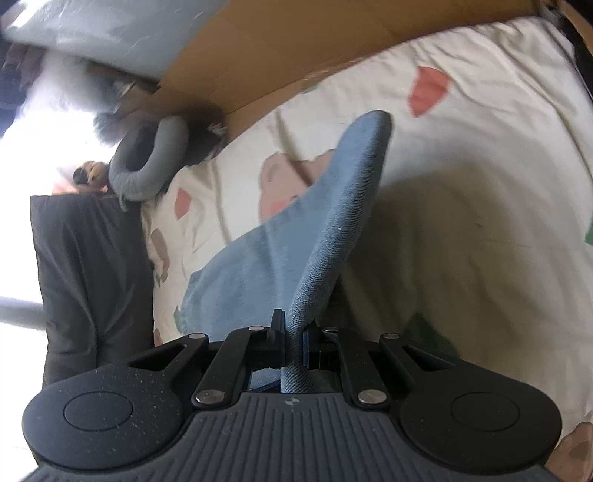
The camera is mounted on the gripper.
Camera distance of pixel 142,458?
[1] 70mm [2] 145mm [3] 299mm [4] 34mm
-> 4
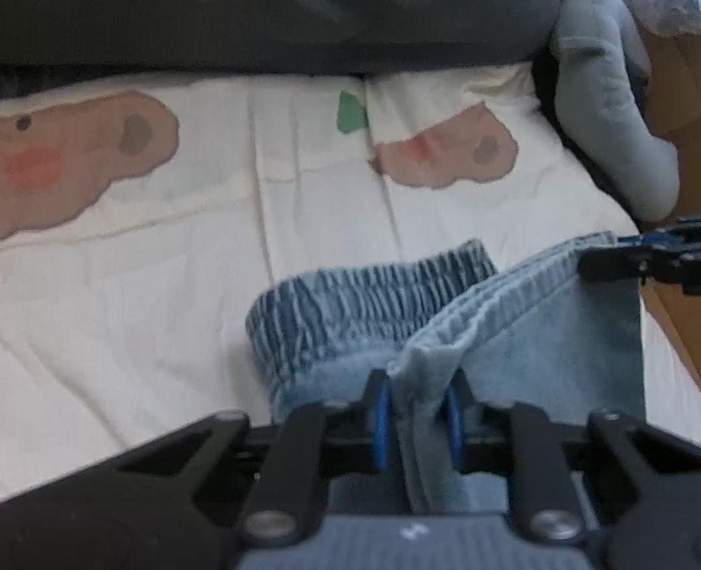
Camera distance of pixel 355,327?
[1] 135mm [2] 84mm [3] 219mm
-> 3
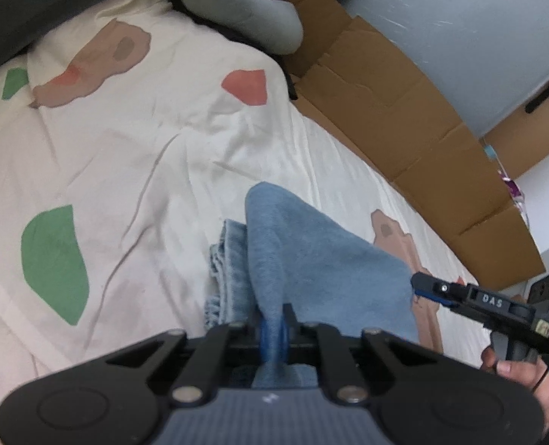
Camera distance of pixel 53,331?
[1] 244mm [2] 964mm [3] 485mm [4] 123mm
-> 4
